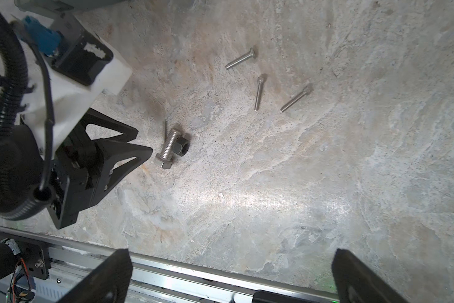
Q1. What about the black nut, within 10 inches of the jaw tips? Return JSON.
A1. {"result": true}

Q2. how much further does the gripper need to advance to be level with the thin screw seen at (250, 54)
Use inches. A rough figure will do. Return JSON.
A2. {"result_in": 7}

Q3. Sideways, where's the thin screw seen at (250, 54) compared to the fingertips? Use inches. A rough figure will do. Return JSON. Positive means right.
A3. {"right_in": 1}

